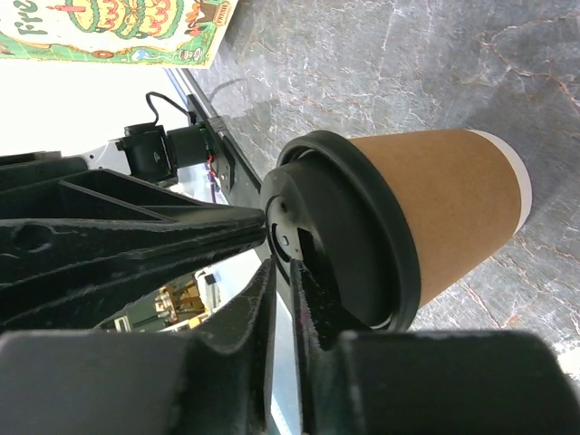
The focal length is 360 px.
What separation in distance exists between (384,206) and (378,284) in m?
0.03

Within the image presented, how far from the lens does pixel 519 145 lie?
0.511 ft

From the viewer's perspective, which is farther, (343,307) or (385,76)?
(385,76)

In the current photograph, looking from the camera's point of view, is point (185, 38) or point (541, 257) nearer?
point (541, 257)

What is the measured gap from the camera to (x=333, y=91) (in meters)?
0.26

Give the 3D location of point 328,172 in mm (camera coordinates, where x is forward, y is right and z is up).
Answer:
(123, 14, 16)

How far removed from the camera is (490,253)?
154 mm

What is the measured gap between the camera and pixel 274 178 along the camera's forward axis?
140 mm

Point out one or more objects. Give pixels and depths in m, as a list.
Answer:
- brown kraft cup [444,205]: 0.129 m
- black lid [340,240]: 0.113 m

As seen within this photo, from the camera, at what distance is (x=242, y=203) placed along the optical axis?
52.7 centimetres

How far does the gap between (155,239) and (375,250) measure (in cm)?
7.4

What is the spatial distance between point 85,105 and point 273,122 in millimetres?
588

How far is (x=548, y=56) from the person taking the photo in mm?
136

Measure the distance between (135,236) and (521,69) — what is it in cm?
16.5

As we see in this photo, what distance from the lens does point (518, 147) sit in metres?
0.16

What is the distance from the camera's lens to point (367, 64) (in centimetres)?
22.3

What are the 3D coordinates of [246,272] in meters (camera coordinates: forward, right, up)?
(0.127, -0.015, -0.019)

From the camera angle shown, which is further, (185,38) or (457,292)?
(185,38)
